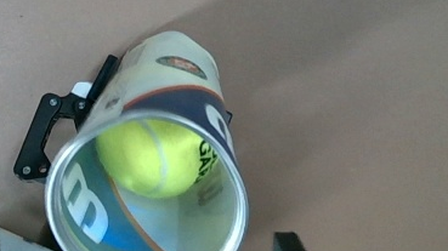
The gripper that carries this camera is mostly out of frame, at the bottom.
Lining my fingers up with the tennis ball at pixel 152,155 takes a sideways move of 0.003 m right.
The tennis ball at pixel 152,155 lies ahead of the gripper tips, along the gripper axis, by 0.079 m.
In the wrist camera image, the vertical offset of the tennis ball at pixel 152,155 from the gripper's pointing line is 0.008 m up.
